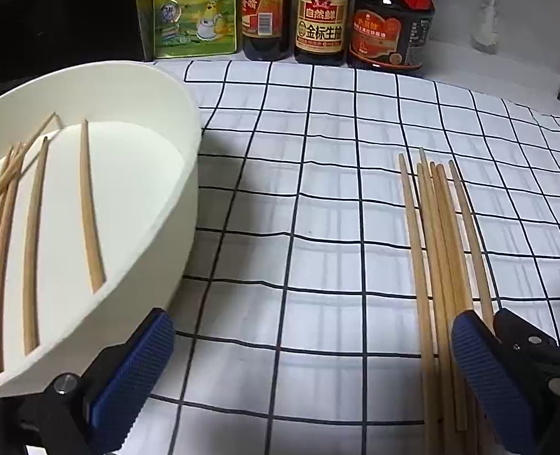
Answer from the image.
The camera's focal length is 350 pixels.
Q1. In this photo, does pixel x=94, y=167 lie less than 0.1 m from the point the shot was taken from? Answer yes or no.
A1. no

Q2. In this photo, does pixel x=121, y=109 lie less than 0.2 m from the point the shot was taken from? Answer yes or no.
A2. no

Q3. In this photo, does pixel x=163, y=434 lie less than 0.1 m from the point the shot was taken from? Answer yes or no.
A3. no

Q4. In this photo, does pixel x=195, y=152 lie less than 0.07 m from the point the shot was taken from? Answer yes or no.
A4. no

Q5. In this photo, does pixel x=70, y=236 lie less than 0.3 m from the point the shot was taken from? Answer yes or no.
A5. yes

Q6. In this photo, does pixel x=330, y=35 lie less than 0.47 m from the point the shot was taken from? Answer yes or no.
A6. yes

